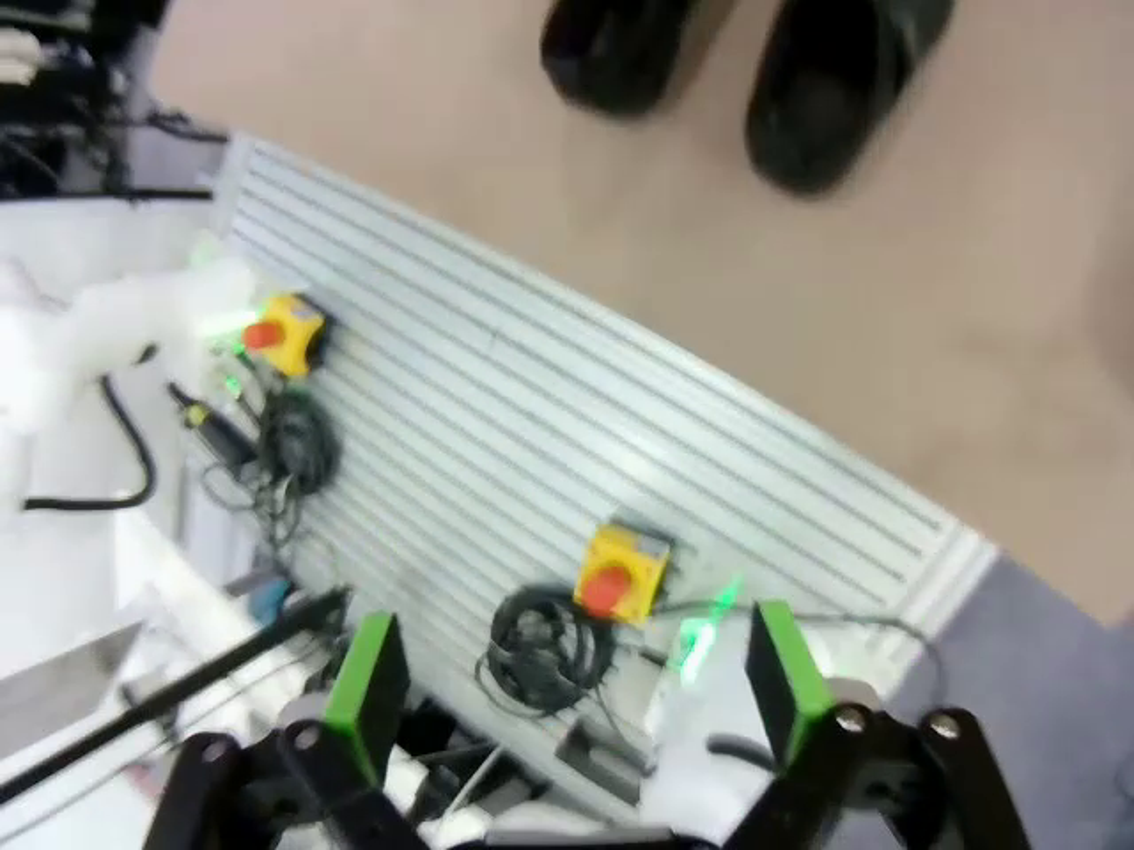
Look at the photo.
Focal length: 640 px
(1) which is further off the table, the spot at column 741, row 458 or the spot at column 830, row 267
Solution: spot at column 830, row 267
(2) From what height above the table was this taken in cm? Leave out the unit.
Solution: 56.9
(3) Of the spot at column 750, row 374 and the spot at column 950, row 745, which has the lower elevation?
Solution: spot at column 750, row 374
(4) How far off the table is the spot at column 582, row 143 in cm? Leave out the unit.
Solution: 13.7
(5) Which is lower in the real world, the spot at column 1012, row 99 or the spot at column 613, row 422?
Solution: spot at column 613, row 422
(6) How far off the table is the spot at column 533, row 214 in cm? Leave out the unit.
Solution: 13.6
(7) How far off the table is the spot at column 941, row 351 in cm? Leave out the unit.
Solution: 13.4
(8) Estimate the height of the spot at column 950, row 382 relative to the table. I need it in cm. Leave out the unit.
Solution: 13.4
